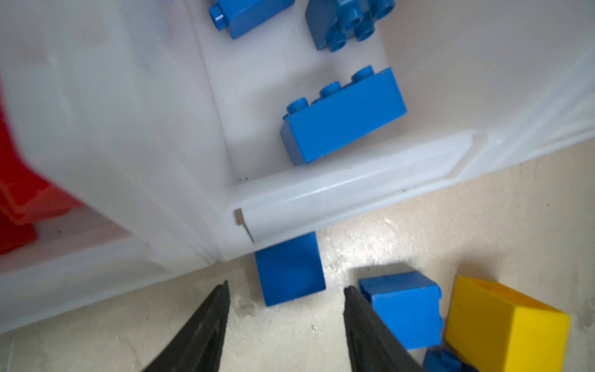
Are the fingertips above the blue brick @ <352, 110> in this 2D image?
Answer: no
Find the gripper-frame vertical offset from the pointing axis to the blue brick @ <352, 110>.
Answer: 7.4 centimeters up
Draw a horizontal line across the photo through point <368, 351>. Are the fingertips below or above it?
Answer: above
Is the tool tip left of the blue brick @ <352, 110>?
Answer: yes
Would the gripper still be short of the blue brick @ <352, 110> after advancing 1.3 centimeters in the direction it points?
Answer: yes
